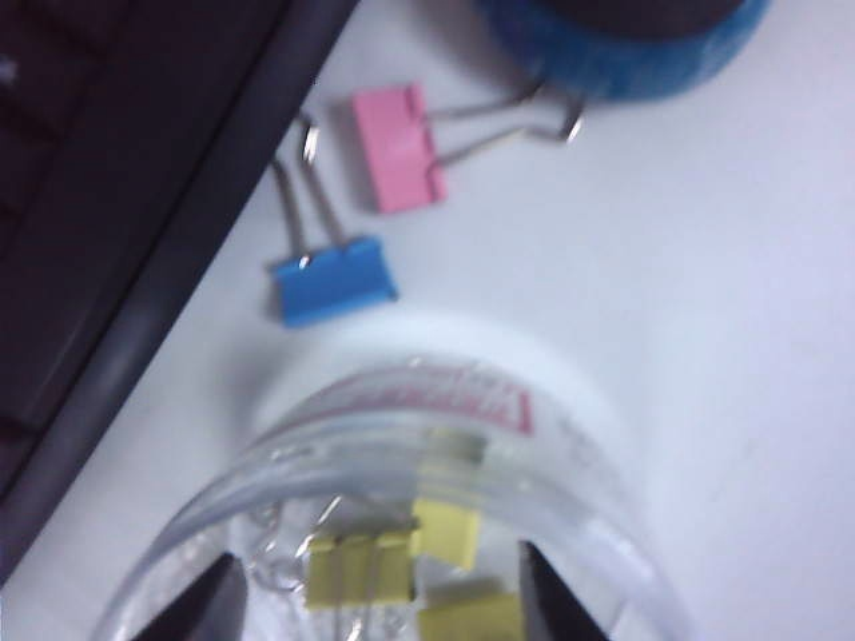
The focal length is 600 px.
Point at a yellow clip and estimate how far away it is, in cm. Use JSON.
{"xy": [354, 570], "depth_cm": 14.2}
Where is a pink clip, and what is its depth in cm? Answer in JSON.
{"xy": [408, 179], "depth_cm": 12.8}
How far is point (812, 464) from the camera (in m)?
0.14
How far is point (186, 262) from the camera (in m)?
0.13
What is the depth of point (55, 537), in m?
0.16
